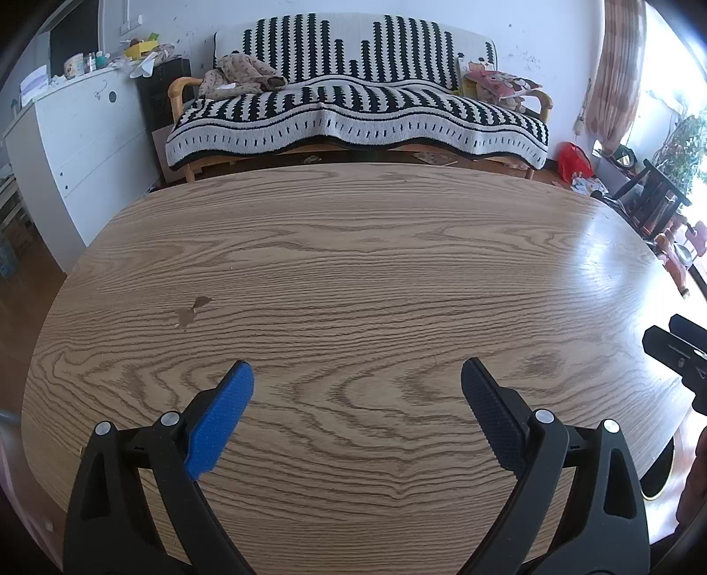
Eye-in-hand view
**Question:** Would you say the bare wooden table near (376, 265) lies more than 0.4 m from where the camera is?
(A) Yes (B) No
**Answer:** B

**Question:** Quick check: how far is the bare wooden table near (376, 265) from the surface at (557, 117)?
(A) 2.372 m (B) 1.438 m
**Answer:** A

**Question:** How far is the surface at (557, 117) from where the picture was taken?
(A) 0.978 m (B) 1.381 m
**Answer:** B

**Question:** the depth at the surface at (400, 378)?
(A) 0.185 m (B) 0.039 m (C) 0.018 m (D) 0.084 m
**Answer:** A

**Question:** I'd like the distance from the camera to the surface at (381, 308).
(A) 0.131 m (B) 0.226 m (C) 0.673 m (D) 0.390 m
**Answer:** B

